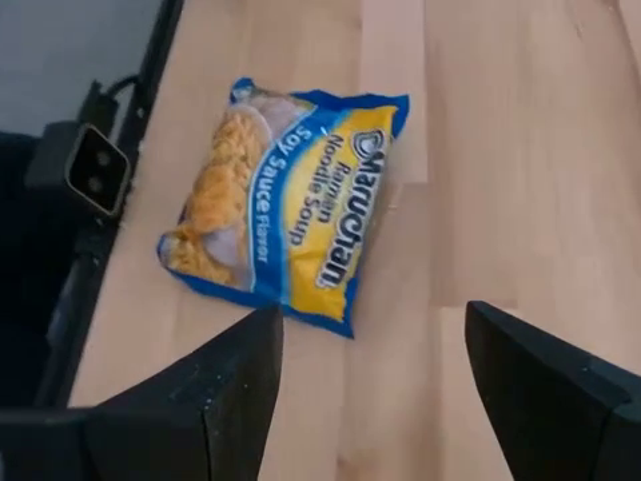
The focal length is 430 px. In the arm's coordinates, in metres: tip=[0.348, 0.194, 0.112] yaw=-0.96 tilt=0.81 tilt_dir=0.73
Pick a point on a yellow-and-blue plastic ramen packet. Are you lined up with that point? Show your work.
Yellow-and-blue plastic ramen packet: pixel (263, 245)
Spot straight below the gripper: (388, 381)
Gap right in the image ≈ -0.060 m
Gap up in the image ≈ 0.061 m
Image right, in the arm's axes = (cos(yaw), sin(yaw)) = (cos(-0.96), sin(-0.96)) = (0.574, -0.819)
Image up, in the arm's axes = (-sin(yaw), cos(yaw)) = (0.819, 0.574)
Move = gap right * image right + gap up * image up = -0.060 * (0.574, -0.819) + 0.061 * (0.819, 0.574) = (0.016, 0.084) m
New position = tip + move = (0.348, 0.194) + (0.016, 0.084) = (0.364, 0.278) m
Length of the move = sqrt(0.016^2 + 0.084^2) = 0.086 m
Lined up (within 0.02 m)? 0.086 >= 0.02, so no
